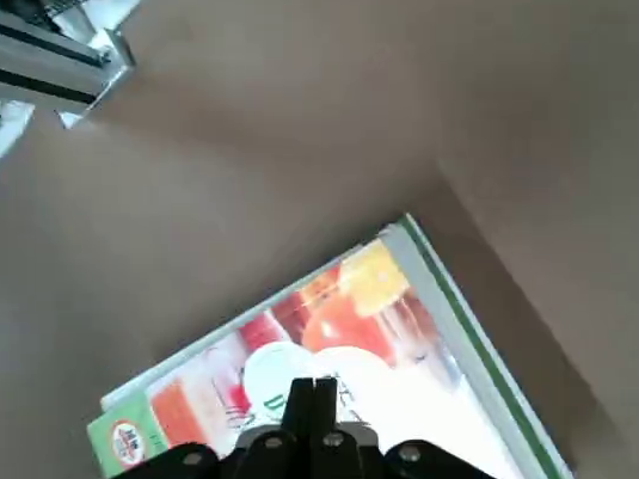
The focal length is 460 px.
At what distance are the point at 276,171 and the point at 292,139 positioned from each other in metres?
0.02

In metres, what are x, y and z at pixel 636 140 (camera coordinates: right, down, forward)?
(0.160, -0.050, 0.225)

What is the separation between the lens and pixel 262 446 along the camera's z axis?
107mm

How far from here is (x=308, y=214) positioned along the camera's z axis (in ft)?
0.99

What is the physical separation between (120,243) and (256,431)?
28.2cm

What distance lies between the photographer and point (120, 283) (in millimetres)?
369

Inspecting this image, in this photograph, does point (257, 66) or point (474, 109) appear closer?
point (474, 109)

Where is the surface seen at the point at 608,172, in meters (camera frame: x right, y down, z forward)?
(0.149, -0.035, 0.230)

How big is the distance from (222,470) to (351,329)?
0.13 meters

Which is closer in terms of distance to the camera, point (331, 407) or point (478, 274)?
point (331, 407)

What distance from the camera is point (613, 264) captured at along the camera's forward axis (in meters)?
0.23

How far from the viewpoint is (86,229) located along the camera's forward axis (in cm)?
38.1

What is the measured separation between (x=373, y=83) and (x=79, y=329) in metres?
0.31

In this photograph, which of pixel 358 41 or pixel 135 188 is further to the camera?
pixel 135 188

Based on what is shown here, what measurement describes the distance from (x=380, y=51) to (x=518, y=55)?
7.9 cm

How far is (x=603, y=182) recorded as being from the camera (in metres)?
0.23

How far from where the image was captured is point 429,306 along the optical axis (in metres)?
0.23

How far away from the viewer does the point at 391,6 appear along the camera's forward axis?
0.27 metres

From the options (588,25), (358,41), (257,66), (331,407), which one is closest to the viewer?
(331,407)

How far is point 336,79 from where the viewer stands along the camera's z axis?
0.947 feet

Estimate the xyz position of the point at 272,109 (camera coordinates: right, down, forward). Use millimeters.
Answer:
(-31, -86, 308)

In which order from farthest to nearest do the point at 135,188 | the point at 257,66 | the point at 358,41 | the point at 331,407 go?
the point at 135,188
the point at 257,66
the point at 358,41
the point at 331,407

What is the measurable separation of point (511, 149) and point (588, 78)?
5.1cm
